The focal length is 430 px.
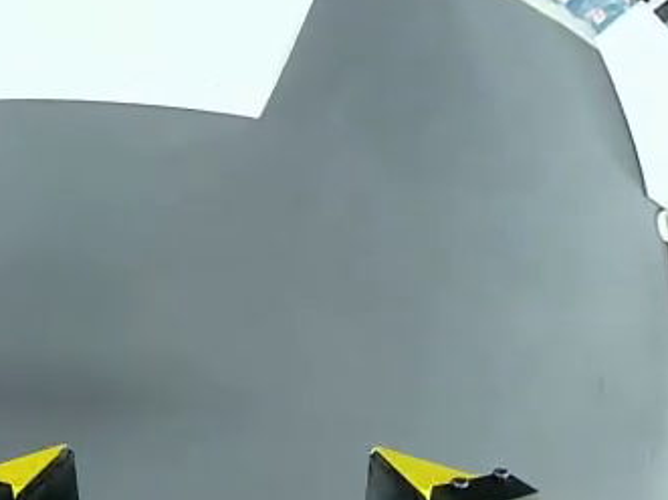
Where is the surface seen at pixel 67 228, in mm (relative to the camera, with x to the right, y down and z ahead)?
(-162, -17, 227)

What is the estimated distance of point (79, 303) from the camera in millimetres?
220

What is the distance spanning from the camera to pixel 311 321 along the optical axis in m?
0.272

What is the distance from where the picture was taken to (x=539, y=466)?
12.82 inches

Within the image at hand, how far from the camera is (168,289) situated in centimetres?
24.3

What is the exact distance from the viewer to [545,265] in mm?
377

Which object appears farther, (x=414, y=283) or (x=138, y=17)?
(x=414, y=283)

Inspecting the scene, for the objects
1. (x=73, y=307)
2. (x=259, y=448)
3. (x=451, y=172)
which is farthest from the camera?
(x=451, y=172)

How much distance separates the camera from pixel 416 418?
0.937ft

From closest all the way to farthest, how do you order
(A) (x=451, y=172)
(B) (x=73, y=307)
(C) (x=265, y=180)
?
(B) (x=73, y=307)
(C) (x=265, y=180)
(A) (x=451, y=172)

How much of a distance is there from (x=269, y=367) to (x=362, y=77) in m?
0.246

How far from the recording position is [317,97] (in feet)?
1.052

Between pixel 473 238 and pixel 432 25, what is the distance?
0.783 ft

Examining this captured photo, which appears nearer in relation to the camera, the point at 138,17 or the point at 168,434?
the point at 138,17

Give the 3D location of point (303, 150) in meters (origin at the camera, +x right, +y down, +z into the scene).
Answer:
(-0.019, -0.072, 0.303)

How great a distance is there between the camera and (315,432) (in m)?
0.256

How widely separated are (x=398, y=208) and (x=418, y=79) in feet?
0.459

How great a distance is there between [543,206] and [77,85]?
16.27 inches

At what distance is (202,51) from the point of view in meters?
0.211

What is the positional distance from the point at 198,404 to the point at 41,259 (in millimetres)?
134

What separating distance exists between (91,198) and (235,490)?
0.207 m

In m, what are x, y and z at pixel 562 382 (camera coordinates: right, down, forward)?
(0.227, 0.112, 0.355)
